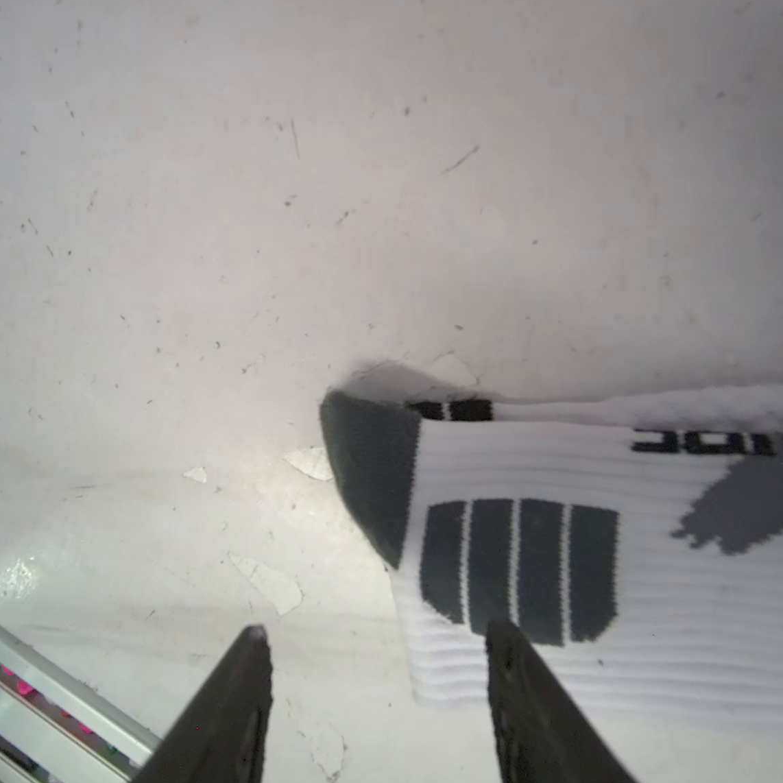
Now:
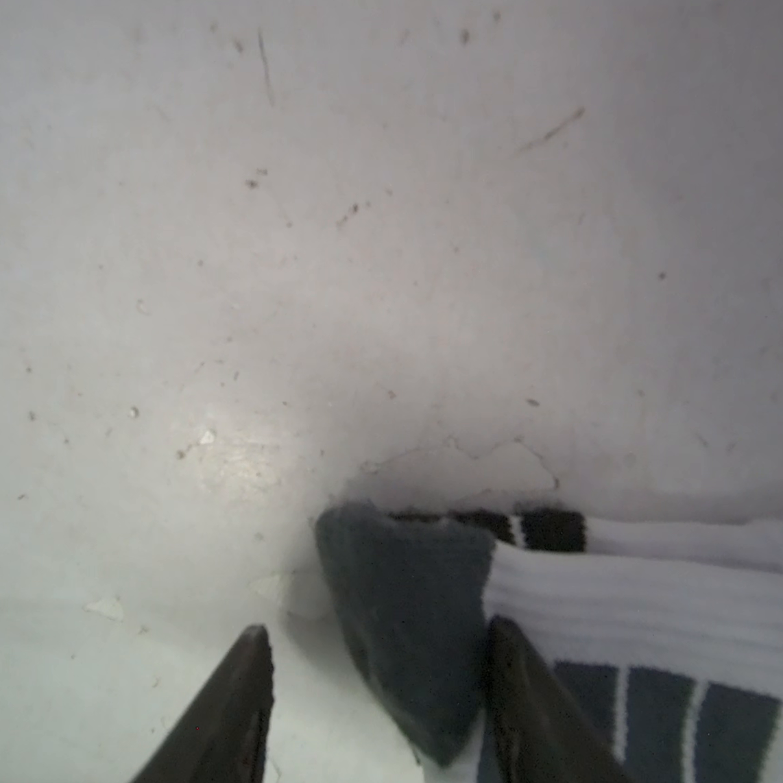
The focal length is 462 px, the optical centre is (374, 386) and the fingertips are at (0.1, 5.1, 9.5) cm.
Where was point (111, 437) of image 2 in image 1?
[203, 361]
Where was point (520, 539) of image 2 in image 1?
[448, 415]
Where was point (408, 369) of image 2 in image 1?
[380, 310]
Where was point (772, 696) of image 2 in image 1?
[611, 509]
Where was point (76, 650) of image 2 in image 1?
[176, 504]
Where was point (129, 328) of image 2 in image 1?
[216, 293]
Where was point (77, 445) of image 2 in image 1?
[183, 367]
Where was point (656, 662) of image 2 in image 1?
[537, 493]
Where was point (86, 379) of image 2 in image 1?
[190, 325]
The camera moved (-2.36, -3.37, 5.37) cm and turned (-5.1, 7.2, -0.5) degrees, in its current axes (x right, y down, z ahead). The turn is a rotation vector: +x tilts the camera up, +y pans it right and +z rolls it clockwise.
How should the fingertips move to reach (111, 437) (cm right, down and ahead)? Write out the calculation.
Match in image 1: (203, 361)
Lens distortion: small
Corrected for the turn = (203, 361) rotated by (5.1, -7.2, 0.5) degrees = (132, 315)
Parallax in y = 315 - 437 = -122 px
Pixels from centre = 315 - 386 = -71 px
Depth = (focal length * move down - pixels from centre * move ahead) / parallax = (462 * (-3.37) - (-71) * 5.37) / (-122) = (-1556.94 - (-381.27)) / (-122) = -1175.67 / (-122) = 9.6 cm
Right of the camera = (x - centre x) * depth / focal length = (111 - 374) * 9.6 / 462 = -5.5 cm
Down from the camera = (y - centre y) * depth / focal length = (437 - 386) * 9.6 / 462 = 1.1 cm
From the fingertips = (right, down, depth) - fingertips = (-5.5, 1.1, 9.6) - (0.1, 5.1, 9.5) = (-5.6, -4.0, 0.1) cm
Is that point where the fingertips would close? no
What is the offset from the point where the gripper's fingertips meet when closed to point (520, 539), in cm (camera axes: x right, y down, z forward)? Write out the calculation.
Match in image 1: (448, 415)
Lens distortion: small
Corrected for the turn = (448, 415) rotated by (5.1, -7.2, 0.5) degrees = (389, 374)
Parallax in y = 374 - 539 = -165 px
Pixels from centre = 374 - 386 = -12 px
Depth = (focal length * move down - pixels from centre * move ahead) / parallax = (462 * (-3.37) - (-12) * 5.37) / (-165) = (-1556.94 - (-64.44)) / (-165) = -1492.5 / (-165) = 9.0 cm
Right of the camera ≈ 2.9 cm
Down from the camera ≈ 2.8 cm
From the fingertips = (right, down, depth) - fingertips = (2.9, 2.8, 9.0) - (0.1, 5.1, 9.5) = (2.8, -2.3, -0.5) cm
Is that point where the fingertips would close? no
